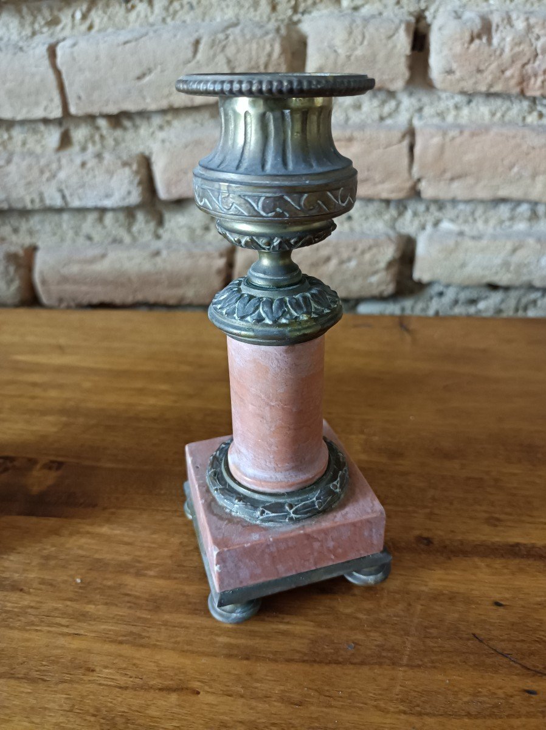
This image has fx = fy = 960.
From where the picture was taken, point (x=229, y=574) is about fourteen inches away.
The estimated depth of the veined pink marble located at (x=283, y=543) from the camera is fifteen inches.
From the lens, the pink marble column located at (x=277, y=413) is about fifteen inches away.
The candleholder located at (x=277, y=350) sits fourteen inches from the camera.
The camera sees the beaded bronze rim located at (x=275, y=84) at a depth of twelve inches.
